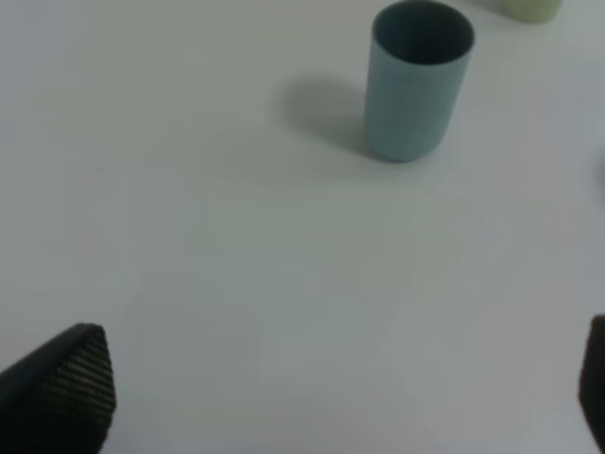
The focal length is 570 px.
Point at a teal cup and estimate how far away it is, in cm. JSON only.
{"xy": [416, 85], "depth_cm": 36.6}
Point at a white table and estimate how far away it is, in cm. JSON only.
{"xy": [189, 236], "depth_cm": 38.1}
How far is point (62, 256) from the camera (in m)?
0.37
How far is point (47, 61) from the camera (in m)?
0.50
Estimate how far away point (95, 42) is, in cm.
51.5
